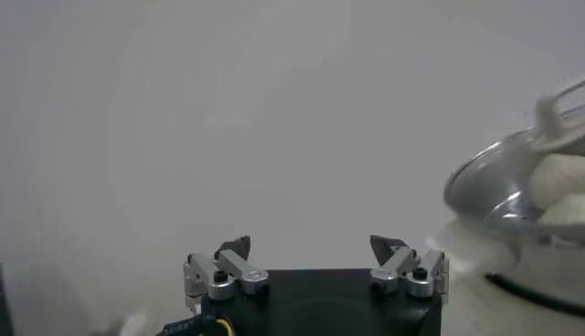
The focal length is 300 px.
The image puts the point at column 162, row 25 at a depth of 60 cm.
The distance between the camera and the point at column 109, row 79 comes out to 63 cm.
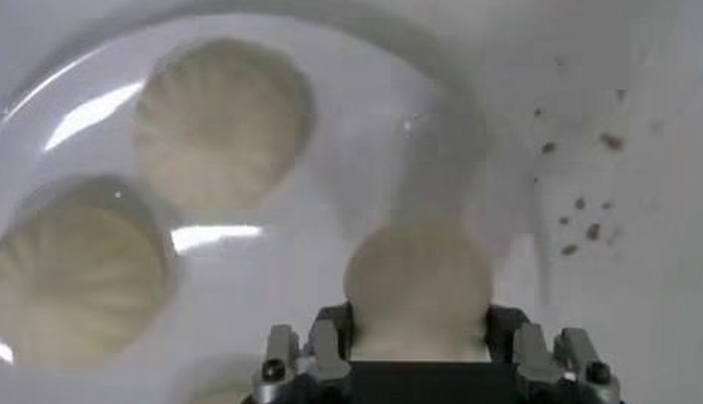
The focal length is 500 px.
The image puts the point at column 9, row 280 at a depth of 24 cm.
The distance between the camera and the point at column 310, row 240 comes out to 28 cm.
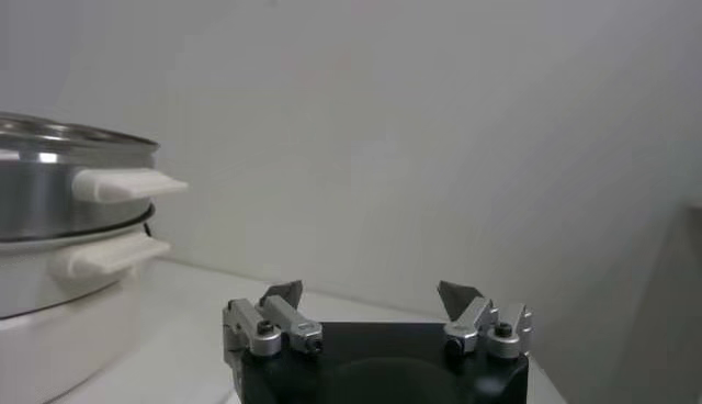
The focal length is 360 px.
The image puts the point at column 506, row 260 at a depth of 59 cm.
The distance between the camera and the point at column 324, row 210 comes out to 61 cm.
